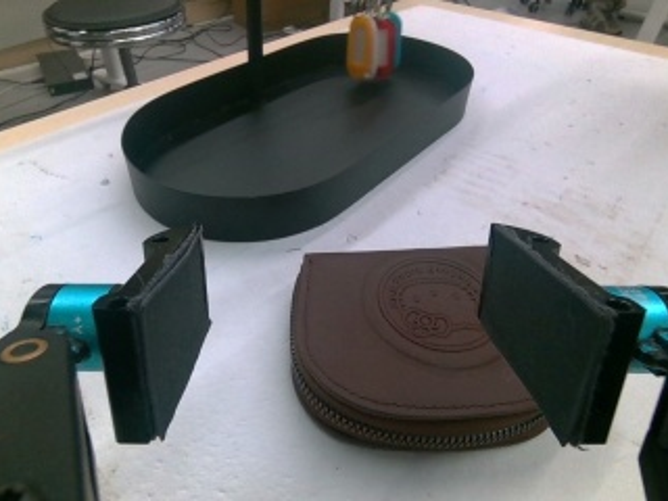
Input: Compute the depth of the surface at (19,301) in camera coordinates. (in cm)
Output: Its depth is about 20.5 centimeters.
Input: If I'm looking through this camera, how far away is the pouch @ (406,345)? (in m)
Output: 0.167 meters, roughly.
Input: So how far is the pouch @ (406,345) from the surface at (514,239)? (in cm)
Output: Around 7.8 centimeters, point to point.
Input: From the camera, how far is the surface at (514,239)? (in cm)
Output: 9.9 centimeters.
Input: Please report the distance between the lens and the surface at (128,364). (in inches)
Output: I'd estimate 2.8 inches.
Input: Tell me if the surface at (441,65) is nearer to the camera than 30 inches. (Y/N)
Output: Y
